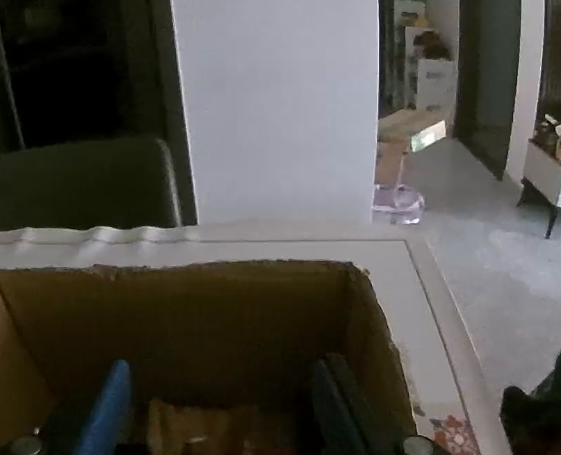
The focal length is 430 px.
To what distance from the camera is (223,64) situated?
1200 mm

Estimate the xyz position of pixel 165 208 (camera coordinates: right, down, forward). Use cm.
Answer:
(-16.8, -2.9, 61.1)

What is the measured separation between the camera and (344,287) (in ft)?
0.804

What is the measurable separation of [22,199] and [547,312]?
1793 mm

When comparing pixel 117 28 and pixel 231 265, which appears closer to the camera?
pixel 231 265

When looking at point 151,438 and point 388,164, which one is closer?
point 151,438

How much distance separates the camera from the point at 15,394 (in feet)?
0.779

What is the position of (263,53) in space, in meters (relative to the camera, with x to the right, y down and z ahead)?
(-0.040, -0.510, 1.188)

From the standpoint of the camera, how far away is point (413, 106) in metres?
3.310

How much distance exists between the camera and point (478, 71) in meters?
2.866

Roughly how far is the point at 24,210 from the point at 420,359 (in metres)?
0.612

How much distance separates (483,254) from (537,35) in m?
1.244

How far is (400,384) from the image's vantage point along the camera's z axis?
0.167m

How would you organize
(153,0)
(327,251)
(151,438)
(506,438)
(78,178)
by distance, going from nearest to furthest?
(151,438)
(506,438)
(327,251)
(78,178)
(153,0)

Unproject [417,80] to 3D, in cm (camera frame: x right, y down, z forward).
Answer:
(111.6, -116.4, 317.3)

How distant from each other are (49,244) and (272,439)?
44.5 cm

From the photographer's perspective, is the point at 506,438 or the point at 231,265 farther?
the point at 506,438

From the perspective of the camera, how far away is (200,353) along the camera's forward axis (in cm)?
26.9

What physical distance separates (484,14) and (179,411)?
3259mm

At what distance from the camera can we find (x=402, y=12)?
3.473 meters

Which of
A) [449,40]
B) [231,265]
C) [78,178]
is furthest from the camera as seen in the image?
[449,40]

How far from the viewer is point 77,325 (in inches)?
9.98

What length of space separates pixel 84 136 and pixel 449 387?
1.536 metres
